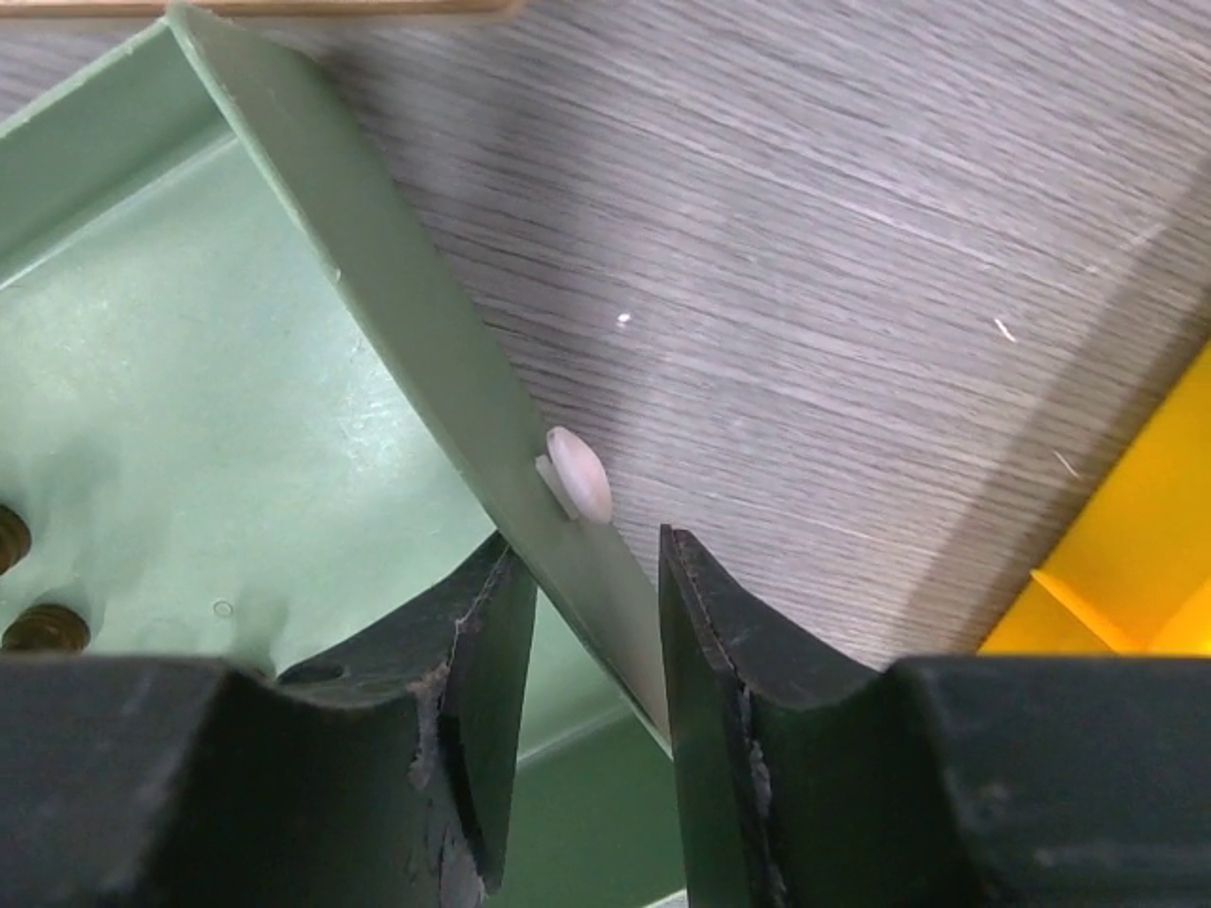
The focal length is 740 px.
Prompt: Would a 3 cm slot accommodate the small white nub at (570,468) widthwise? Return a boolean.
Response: true

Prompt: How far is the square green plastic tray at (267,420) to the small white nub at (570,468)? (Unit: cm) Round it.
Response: 7 cm

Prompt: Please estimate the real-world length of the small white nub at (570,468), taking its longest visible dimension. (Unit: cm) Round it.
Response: 2 cm

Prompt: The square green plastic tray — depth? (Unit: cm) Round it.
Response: 16 cm

